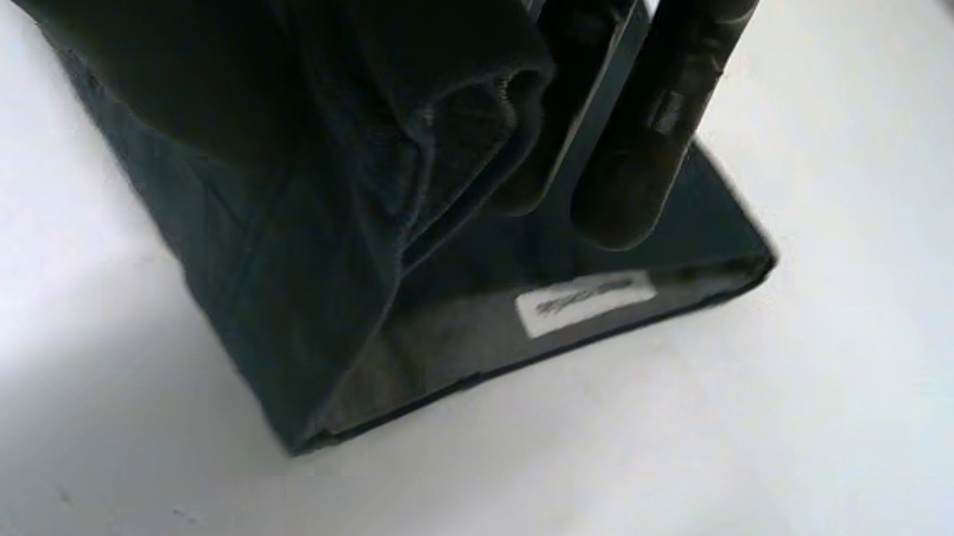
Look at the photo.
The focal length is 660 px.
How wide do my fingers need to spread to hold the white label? around 17 mm
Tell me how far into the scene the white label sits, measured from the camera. around 268 mm
